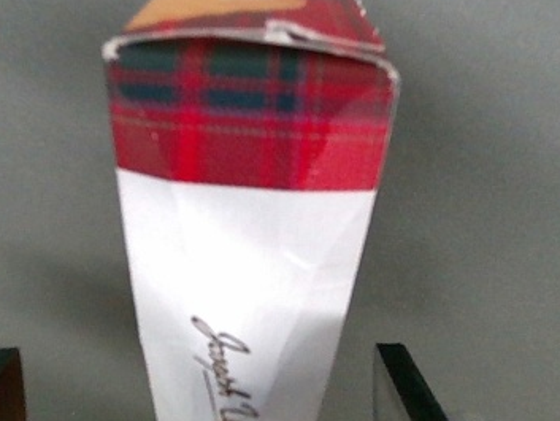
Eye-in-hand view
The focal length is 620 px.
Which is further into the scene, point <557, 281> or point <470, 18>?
Point <557, 281> sits farther back.
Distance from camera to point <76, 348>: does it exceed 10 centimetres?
Yes.
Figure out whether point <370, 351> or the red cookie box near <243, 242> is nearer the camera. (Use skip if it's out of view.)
I'd say the red cookie box near <243, 242>.
